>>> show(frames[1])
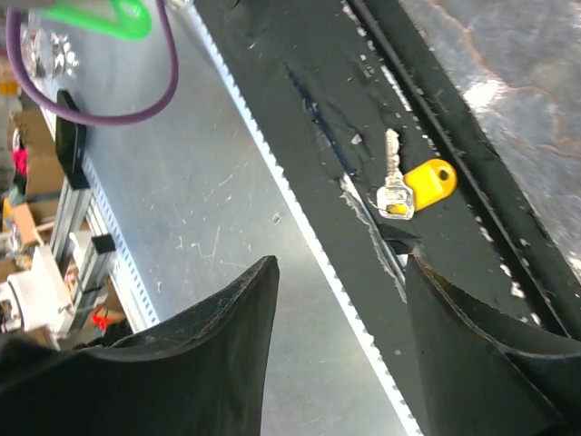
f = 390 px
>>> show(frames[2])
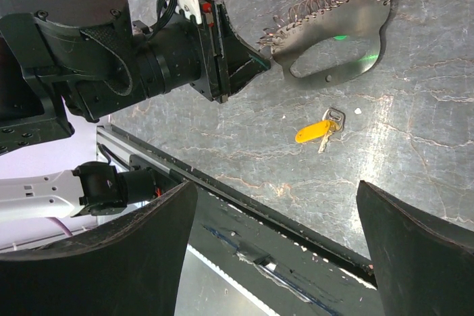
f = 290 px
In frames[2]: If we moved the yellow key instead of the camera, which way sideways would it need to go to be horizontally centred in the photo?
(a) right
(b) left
b
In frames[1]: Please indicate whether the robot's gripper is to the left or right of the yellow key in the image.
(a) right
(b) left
b
